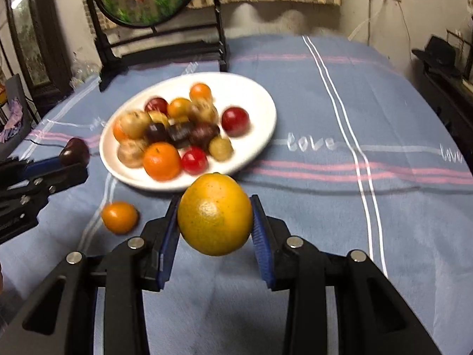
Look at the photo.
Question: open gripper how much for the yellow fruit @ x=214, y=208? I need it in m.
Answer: 0.038m

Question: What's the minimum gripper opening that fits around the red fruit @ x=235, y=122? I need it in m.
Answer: 0.035m

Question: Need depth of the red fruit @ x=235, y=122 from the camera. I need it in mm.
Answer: 268mm

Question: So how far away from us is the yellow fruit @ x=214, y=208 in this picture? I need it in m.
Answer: 0.093m

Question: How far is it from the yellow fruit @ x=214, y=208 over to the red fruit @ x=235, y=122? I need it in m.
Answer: 0.186m

